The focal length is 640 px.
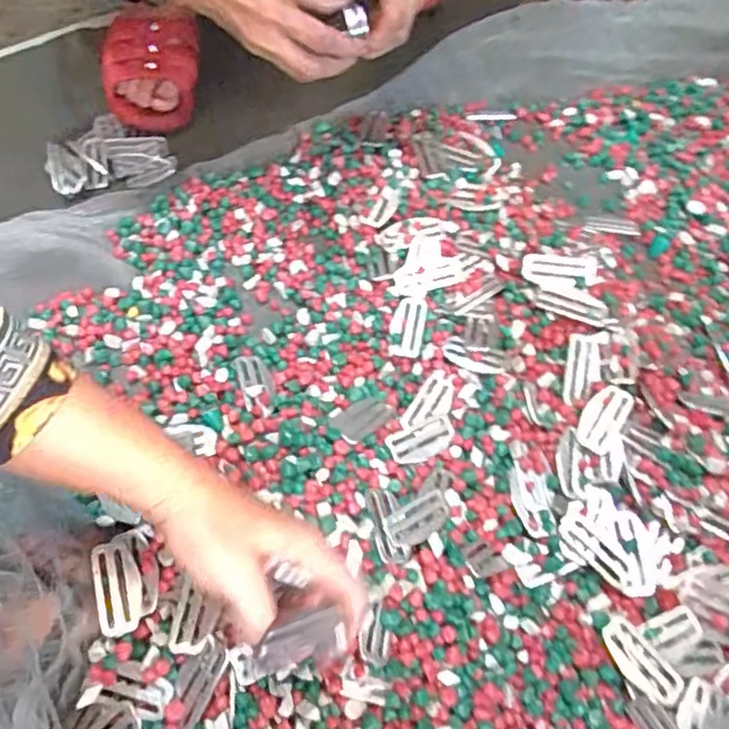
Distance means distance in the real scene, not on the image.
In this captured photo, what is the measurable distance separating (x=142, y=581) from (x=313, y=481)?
133 mm

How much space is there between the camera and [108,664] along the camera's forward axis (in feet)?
1.369

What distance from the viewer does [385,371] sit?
0.552 meters

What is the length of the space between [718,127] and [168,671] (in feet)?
2.397

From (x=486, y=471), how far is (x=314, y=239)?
274mm

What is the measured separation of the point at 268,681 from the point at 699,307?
500 millimetres

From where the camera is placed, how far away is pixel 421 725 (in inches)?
16.26

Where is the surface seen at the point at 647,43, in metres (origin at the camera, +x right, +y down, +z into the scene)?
(0.316, -0.358, 0.719)

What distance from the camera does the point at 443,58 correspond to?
0.697 m

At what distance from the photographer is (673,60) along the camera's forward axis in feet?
2.387

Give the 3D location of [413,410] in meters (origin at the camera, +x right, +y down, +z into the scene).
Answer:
(0.041, 0.038, 0.536)

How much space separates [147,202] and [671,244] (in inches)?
20.42

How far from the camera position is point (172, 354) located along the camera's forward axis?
54.7 cm

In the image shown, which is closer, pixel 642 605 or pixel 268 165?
pixel 642 605

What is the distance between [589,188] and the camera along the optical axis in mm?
679

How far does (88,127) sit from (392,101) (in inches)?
12.82

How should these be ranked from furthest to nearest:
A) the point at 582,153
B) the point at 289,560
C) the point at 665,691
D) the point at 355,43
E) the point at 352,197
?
the point at 582,153 > the point at 352,197 > the point at 355,43 > the point at 665,691 > the point at 289,560

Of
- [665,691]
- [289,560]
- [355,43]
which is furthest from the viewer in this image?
[355,43]

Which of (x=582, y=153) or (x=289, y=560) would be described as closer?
(x=289, y=560)

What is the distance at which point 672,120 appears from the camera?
70.7cm

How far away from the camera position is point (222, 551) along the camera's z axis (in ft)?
1.034

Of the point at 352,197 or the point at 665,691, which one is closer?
the point at 665,691

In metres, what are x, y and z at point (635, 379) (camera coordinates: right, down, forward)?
(0.221, 0.012, 0.526)
